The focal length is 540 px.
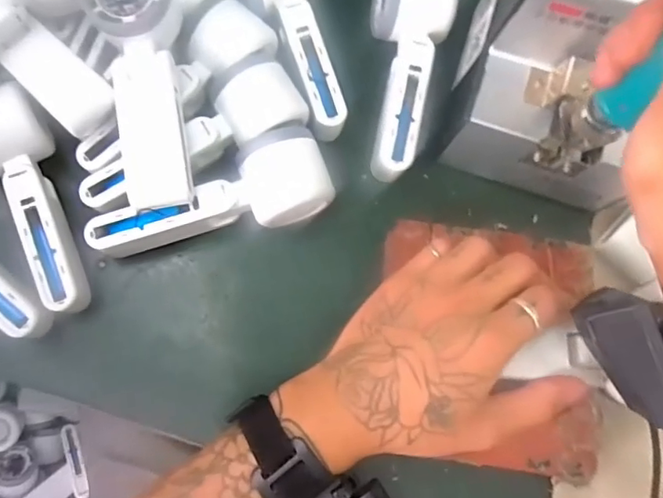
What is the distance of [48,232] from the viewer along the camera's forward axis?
0.332 m

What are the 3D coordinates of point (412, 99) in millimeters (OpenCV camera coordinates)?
(57, -106, 386)

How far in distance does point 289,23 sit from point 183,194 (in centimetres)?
15.4

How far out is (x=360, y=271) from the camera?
0.413 m

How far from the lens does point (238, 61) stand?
0.380 m

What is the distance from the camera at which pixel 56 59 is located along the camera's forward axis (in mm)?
337

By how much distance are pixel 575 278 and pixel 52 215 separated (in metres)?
0.343

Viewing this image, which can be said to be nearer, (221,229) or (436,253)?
(436,253)

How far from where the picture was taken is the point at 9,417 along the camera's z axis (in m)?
0.702

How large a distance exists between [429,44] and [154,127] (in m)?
0.206

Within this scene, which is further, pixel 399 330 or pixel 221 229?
pixel 221 229

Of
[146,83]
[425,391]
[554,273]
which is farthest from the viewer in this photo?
[554,273]

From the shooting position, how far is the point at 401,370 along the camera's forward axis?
0.987ft

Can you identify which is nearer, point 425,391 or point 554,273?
point 425,391

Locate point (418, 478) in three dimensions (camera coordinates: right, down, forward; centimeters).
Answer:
(5.5, 14.9, 37.4)

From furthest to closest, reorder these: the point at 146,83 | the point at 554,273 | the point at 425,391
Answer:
the point at 554,273 → the point at 146,83 → the point at 425,391

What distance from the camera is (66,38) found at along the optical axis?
1.185 ft

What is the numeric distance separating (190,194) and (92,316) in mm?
113

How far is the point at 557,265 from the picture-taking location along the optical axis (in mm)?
372

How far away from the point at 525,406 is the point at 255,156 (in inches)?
8.60

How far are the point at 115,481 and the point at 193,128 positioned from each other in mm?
325

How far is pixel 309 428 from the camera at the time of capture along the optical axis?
0.973ft

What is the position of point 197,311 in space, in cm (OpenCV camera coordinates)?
(-9.5, 4.4, 38.1)
